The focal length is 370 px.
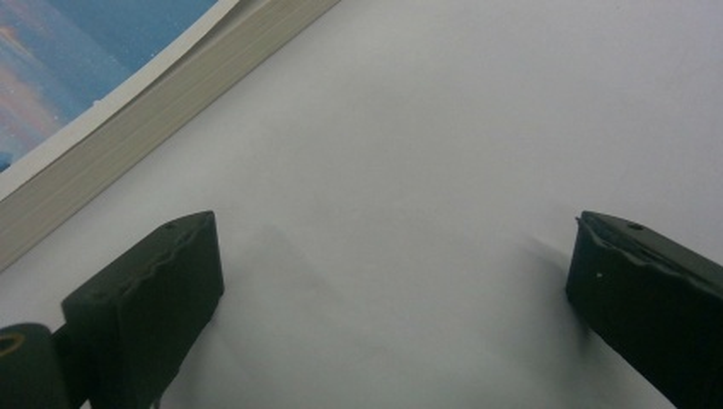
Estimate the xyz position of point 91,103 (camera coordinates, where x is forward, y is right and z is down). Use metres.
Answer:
(0.102, -0.074, -0.028)

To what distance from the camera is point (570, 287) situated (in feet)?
0.303

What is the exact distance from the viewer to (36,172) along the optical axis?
0.091 m

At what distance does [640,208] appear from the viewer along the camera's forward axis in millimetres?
106

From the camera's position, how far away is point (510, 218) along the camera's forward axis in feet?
0.345

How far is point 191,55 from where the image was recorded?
0.107m

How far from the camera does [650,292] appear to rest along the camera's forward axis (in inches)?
2.52

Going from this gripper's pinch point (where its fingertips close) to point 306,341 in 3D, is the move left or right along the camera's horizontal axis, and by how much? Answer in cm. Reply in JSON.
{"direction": "left", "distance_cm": 2.2}

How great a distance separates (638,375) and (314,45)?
139 millimetres

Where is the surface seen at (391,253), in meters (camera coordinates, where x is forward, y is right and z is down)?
(0.101, 0.008, 0.013)

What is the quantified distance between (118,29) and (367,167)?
8.8 cm

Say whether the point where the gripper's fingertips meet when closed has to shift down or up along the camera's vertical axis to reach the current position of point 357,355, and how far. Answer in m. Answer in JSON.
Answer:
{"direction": "down", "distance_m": 0.030}

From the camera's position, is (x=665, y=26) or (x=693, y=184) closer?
(x=693, y=184)

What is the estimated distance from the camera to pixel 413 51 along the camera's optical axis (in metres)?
0.136

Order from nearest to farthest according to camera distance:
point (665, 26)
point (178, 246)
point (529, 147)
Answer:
point (178, 246), point (529, 147), point (665, 26)

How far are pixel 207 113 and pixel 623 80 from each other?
144 millimetres

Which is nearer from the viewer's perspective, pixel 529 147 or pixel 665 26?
pixel 529 147

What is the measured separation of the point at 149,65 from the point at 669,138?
159 mm

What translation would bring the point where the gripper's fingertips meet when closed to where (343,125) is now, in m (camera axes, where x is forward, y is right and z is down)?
(0.008, -0.014, -0.032)

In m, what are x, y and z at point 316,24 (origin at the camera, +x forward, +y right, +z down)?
(0.142, -0.017, -0.069)

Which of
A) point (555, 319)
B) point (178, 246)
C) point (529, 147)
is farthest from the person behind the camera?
point (529, 147)

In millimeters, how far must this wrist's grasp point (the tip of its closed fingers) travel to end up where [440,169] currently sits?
23

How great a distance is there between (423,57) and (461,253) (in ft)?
0.246

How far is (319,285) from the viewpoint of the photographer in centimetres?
9.7

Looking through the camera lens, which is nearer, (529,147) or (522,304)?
(522,304)

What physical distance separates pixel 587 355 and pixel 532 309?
1.6 cm

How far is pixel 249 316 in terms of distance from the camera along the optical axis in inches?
3.69
